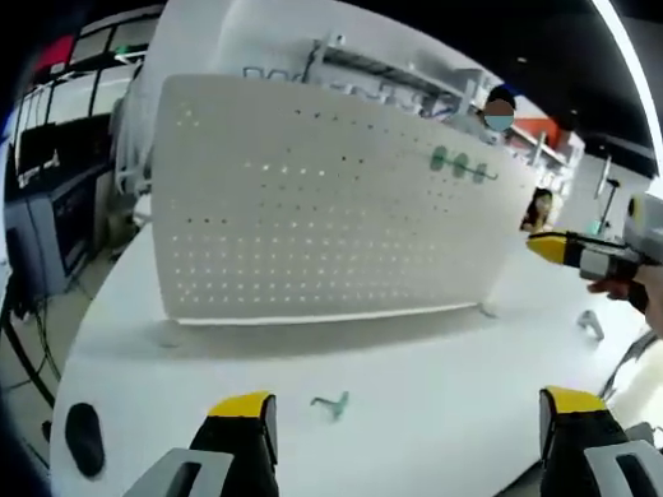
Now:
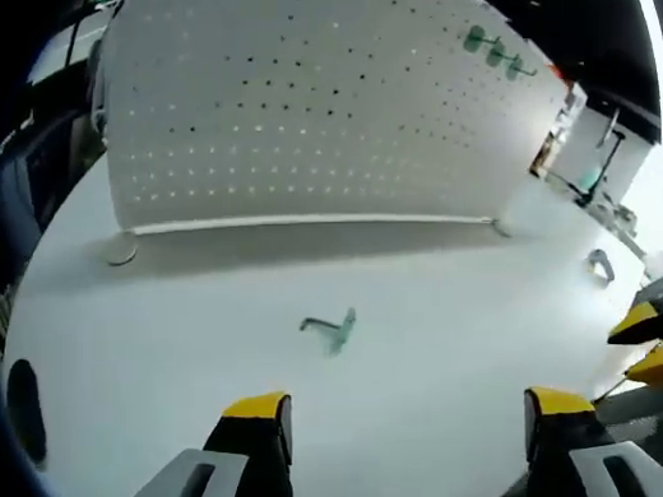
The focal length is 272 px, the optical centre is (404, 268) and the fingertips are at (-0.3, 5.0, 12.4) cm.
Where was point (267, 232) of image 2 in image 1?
[286, 330]
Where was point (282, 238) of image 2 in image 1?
[297, 336]
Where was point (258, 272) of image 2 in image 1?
[279, 362]
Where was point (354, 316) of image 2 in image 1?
[349, 396]
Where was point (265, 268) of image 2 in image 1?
[285, 359]
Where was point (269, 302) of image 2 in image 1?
[288, 386]
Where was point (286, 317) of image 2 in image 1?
[299, 397]
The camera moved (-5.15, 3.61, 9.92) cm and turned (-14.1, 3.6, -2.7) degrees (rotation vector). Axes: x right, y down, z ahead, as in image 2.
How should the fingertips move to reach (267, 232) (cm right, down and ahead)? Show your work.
Match in image 1: (286, 330)
Lens distortion: too large to triangulate
Estimated depth ≈ 30.7 cm
Right of the camera ≈ -17.2 cm
Down from the camera ≈ -4.5 cm
Offset = (right, down, depth) - fingertips = (-17.2, -4.5, 30.7) - (-0.3, 5.0, 12.4) = (-16.9, -9.5, 18.3) cm
Between the fingers? no
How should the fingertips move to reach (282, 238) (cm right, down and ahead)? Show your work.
Match in image 1: (297, 336)
Lens distortion: too large to triangulate
Estimated depth ≈ 30.9 cm
Right of the camera ≈ -15.1 cm
Down from the camera ≈ -3.6 cm
Offset = (right, down, depth) - fingertips = (-15.1, -3.6, 30.9) - (-0.3, 5.0, 12.4) = (-14.8, -8.6, 18.5) cm
Between the fingers? no
